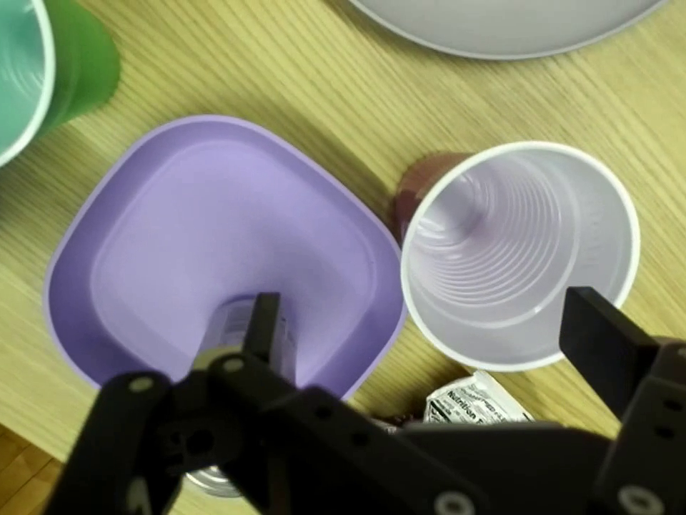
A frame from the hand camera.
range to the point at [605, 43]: 29.5 centimeters
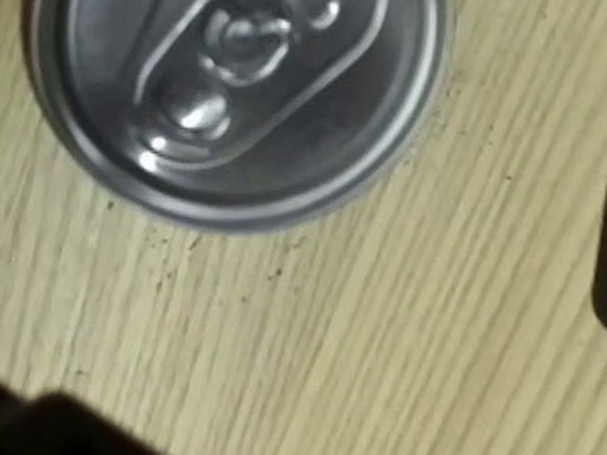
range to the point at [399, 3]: 14.9 centimeters
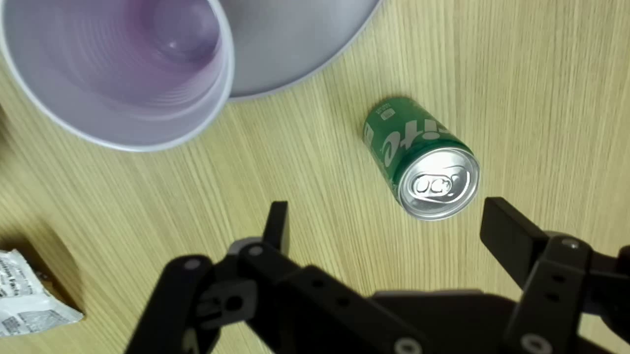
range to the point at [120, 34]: 22.5 centimeters
